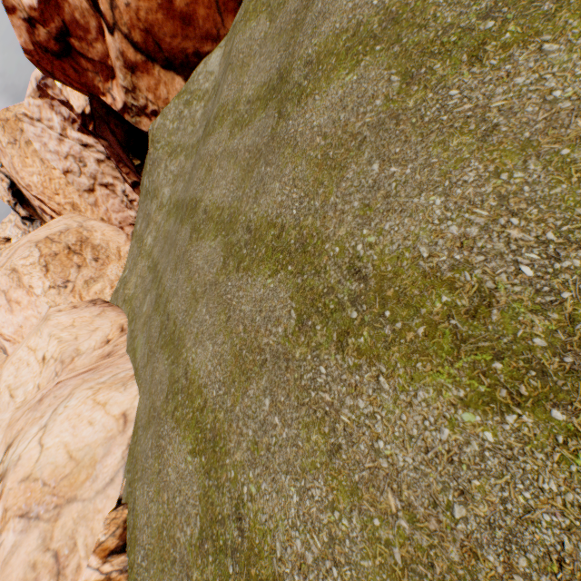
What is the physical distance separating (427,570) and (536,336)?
1.75m

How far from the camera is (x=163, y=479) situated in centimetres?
506

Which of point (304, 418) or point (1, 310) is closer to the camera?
point (304, 418)

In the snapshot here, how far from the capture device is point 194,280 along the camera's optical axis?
7.12 m

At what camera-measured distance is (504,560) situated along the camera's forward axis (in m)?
1.72

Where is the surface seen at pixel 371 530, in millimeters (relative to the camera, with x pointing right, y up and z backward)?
(633, -1871, -2264)

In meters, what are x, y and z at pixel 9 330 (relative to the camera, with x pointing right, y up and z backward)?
(-23.12, -3.32, -23.91)

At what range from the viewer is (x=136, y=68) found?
58.7 feet

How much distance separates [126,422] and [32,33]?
87.0 ft

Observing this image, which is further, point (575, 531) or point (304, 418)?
point (304, 418)

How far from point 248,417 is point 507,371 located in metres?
2.91

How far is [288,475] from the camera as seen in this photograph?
296cm

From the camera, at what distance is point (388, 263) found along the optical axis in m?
2.85

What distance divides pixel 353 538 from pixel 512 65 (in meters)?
4.23

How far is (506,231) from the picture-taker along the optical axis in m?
2.20

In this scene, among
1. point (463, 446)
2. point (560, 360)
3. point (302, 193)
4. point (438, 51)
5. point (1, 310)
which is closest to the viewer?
point (560, 360)

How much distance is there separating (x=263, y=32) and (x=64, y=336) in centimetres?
1607

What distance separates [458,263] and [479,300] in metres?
0.34

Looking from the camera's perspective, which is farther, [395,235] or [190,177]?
[190,177]

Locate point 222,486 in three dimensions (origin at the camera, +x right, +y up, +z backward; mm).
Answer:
(-875, -2532, -3760)

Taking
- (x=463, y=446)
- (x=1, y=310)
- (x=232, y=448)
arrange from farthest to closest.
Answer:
(x=1, y=310), (x=232, y=448), (x=463, y=446)

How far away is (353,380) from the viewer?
2.77 meters

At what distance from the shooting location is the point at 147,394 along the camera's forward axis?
7992 mm
